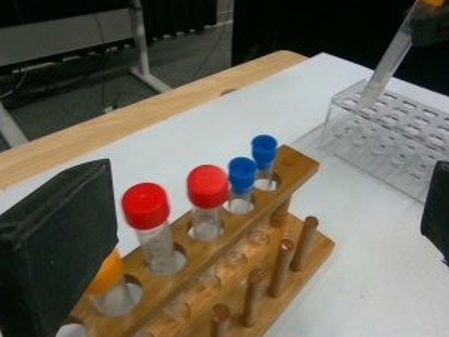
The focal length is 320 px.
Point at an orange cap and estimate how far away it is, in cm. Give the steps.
Location: (110, 270)
Edges: (97, 292), (119, 257)
Span in the image = √((119 - 97)² + (292 - 257)²) = 41 px
Real span ≈ 1.7 cm
Depth = focal length · real span / span in the image = 320 · 1.7 / 41 = 13.3 cm
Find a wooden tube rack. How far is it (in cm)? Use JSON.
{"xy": [297, 167], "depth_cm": 24.4}
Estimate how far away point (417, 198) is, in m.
0.342
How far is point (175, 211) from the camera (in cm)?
31.5
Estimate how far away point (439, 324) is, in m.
0.242
